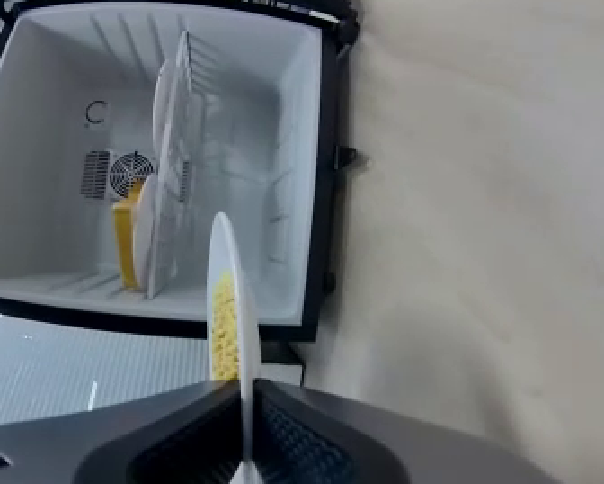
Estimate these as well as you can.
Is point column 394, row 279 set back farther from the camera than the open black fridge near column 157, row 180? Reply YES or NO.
NO
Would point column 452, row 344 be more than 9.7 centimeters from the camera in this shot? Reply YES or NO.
YES
